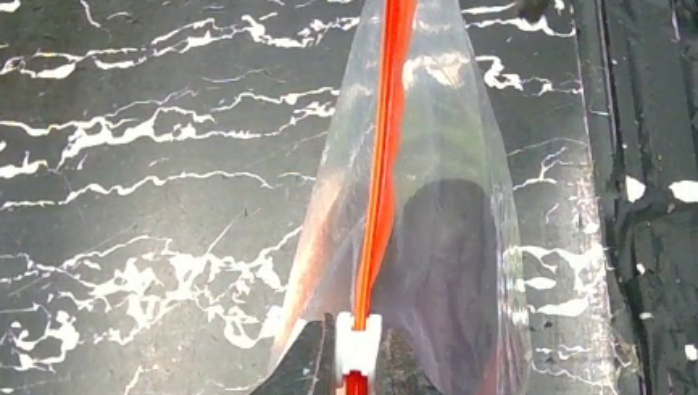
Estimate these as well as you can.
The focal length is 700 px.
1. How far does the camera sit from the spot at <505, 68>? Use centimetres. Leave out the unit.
42.2
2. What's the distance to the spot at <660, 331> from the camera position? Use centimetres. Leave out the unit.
35.8
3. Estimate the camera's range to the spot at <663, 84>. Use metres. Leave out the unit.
0.403
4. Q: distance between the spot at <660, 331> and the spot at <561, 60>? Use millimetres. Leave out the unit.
167
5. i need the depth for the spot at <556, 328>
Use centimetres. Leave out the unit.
36.6
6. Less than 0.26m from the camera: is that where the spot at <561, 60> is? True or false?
false
